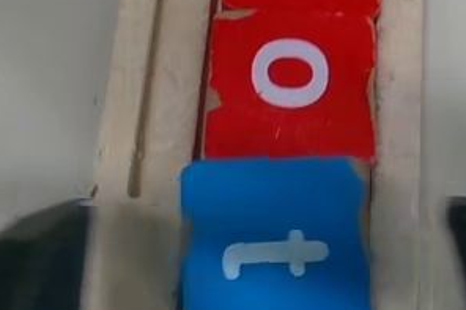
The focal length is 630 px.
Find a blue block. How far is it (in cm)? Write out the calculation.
Location: (276, 265)
Opposite edges: (187, 255), (366, 250)
Span in pixels = √((366 - 187)² + (255 - 250)²) = 179 px
Real span ≈ 2.9 cm
Depth = focal length · real span / span in pixels = 630 · 2.9 / 179 = 10.2 cm
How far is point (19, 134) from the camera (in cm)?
12.4
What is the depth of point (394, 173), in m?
0.116
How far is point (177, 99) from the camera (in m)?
0.121
